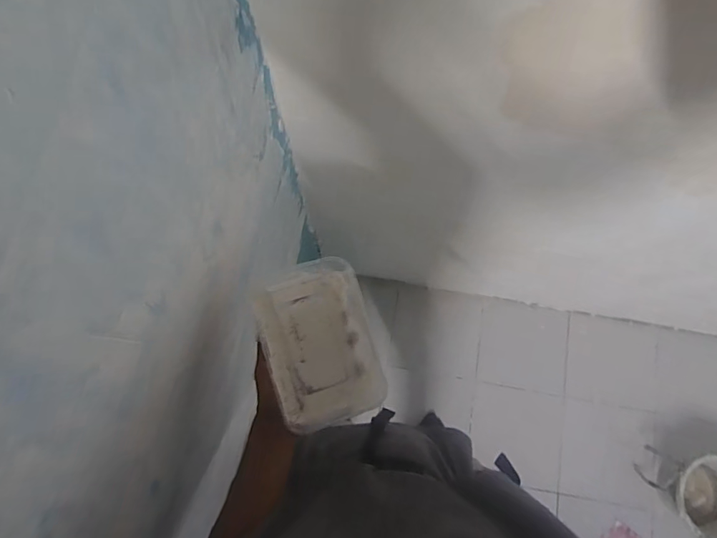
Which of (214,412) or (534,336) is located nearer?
(214,412)

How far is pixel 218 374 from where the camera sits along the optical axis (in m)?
0.612

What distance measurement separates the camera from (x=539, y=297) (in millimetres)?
1651

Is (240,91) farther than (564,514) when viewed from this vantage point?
No

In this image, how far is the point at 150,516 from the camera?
1.503ft

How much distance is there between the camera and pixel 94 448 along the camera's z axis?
13.18 inches

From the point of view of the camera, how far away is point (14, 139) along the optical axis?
219 mm

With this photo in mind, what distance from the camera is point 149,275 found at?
370 mm

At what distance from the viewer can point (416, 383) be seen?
160.3cm

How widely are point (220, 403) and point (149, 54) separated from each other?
47.2 cm

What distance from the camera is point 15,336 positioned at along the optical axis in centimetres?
23.9

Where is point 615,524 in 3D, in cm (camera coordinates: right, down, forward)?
(84.4, 84.0, 151.0)

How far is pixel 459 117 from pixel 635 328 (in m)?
1.460

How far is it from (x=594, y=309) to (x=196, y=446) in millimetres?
1531

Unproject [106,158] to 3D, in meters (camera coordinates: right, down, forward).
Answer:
(-0.159, -0.070, 0.290)

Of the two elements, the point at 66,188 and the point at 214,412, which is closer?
the point at 66,188

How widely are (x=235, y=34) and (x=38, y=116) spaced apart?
286 mm

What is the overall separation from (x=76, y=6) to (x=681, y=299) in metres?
1.899

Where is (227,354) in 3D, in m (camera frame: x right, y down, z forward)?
(-0.182, 0.119, 0.639)

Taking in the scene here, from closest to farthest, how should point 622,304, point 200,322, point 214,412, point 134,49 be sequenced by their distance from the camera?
point 134,49 → point 200,322 → point 214,412 → point 622,304

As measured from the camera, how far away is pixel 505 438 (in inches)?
62.32

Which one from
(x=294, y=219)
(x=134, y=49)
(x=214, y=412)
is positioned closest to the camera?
(x=134, y=49)

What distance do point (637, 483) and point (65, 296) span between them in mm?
1802
